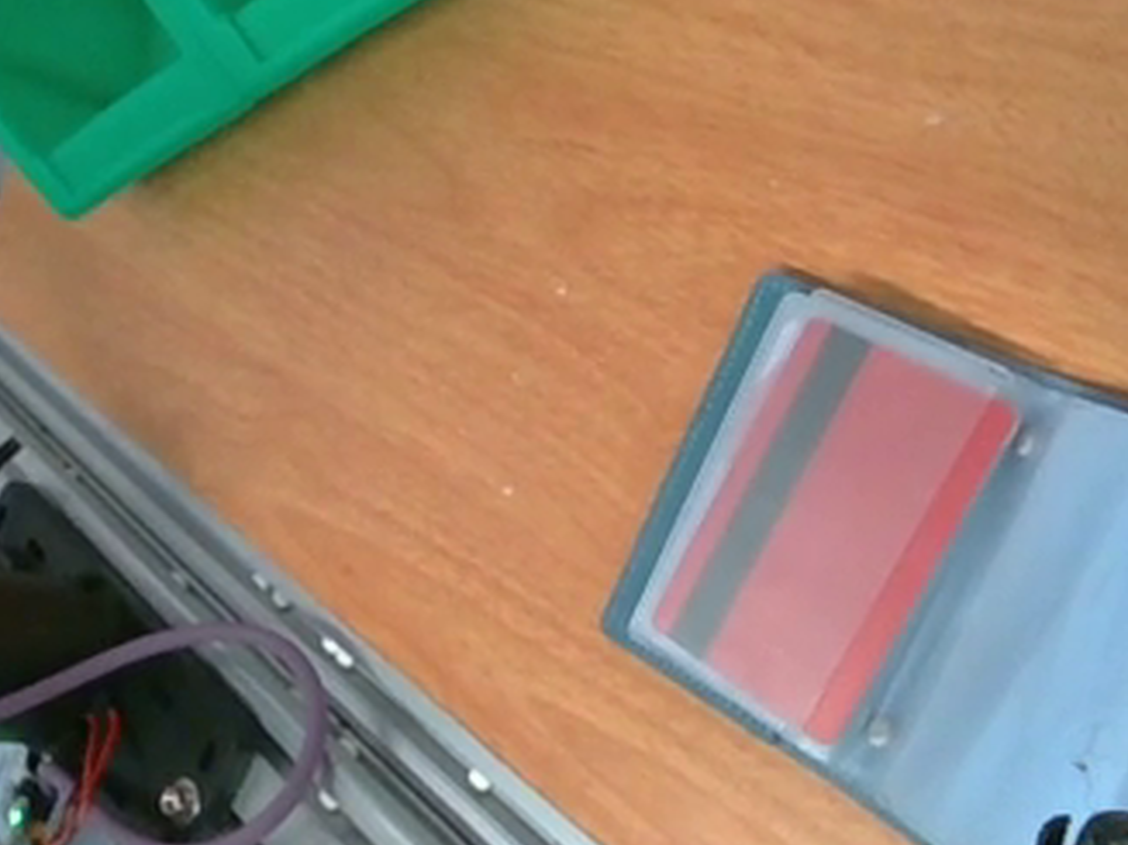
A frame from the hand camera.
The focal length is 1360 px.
Query: Can u tell how long the reddish-pink credit card is
Use a full sentence.
Result: The real-world length of the reddish-pink credit card comes to approximately 3.3 inches.
Query: Before I do anything, I need to know how wide the reddish-pink credit card is. Use a full sentence.
Result: The breadth of the reddish-pink credit card is about 2.1 inches.
Query: Find the distance between the reddish-pink credit card and the camera. Use a full sentence.
Result: From where the picture was taken, the reddish-pink credit card is about 12.0 inches away.
